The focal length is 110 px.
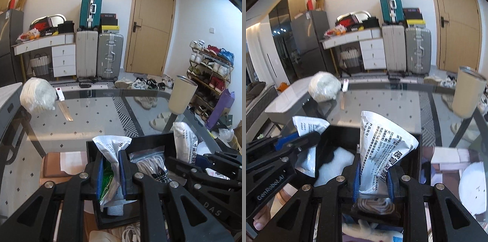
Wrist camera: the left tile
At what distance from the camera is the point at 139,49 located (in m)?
1.847

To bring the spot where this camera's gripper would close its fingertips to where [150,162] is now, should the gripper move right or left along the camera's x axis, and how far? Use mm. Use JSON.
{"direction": "right", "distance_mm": 64}

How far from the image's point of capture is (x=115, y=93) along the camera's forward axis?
0.444 m

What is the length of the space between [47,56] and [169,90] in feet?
6.193

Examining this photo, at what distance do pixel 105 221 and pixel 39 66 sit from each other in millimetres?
1872

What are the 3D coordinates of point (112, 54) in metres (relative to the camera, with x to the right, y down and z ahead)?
(-0.106, -0.912, 1.372)

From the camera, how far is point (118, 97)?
16.75 inches

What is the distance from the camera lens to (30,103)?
9.37 inches

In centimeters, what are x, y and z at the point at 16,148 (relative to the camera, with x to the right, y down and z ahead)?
(-76.8, 20.1, 56.5)

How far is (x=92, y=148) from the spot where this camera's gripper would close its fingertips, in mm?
42

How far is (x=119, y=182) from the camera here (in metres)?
0.097

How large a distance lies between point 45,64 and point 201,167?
1861mm

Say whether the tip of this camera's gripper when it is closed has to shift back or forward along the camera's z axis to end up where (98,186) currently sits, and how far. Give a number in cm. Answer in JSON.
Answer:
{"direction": "back", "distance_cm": 6.1}

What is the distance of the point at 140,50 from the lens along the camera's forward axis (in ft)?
6.094

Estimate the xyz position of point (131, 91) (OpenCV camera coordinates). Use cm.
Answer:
(4.8, -12.3, 47.2)

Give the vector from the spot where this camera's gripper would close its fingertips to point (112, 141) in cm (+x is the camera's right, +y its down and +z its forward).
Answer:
(0.2, -1.7, -1.3)

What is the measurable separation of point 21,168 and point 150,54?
99.28 inches

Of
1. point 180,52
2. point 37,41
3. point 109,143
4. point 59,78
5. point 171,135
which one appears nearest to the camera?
point 109,143

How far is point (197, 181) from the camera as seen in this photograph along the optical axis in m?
0.081

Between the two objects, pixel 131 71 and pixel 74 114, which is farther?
pixel 131 71

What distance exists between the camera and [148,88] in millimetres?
1484

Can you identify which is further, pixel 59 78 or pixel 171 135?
pixel 59 78

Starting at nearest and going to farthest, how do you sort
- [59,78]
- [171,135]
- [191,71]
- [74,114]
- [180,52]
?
[171,135] → [74,114] → [191,71] → [59,78] → [180,52]

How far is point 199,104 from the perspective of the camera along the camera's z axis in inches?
55.00

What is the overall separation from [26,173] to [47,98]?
56.5cm

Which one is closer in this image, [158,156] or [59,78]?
[158,156]

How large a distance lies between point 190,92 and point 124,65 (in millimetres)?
1963
